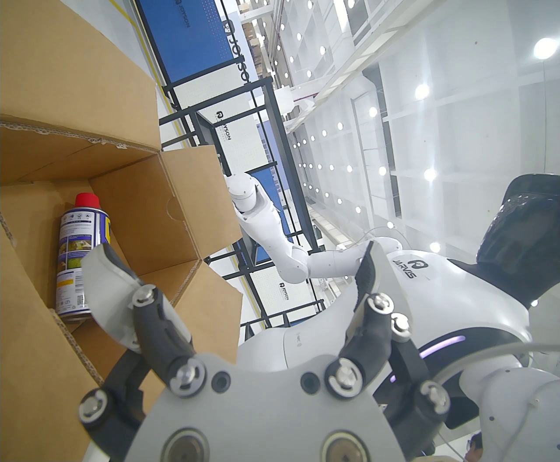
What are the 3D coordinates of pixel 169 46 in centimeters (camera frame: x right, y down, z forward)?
(-126.0, -242.5, 254.4)

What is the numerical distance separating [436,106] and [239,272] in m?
5.251

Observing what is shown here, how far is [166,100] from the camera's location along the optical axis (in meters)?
2.613

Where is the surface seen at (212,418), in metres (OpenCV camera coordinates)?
(-0.013, 0.045, 0.049)

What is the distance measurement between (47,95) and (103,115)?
0.262 feet

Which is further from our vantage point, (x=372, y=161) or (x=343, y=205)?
(x=343, y=205)

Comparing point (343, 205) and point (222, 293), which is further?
point (343, 205)

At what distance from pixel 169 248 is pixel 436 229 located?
6024mm

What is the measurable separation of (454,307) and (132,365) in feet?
1.448

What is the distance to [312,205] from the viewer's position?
25.052 feet

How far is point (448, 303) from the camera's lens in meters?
0.332

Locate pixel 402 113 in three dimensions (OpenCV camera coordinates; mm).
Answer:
(3007, -2701, 4501)

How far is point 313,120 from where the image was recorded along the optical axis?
22.577ft

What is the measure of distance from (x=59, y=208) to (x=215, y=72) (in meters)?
3.102

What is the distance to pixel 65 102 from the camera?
0.602 feet

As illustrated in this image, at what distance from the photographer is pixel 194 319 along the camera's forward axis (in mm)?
303

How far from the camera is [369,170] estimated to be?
229.16 inches

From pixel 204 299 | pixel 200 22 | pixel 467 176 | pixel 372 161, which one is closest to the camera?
pixel 204 299

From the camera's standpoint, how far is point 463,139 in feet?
12.217

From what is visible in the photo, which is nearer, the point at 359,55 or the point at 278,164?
the point at 278,164

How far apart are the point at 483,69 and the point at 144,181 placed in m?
5.351

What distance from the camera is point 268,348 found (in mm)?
495

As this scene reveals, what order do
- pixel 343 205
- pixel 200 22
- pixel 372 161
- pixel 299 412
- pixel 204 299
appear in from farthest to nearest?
pixel 343 205
pixel 372 161
pixel 200 22
pixel 204 299
pixel 299 412
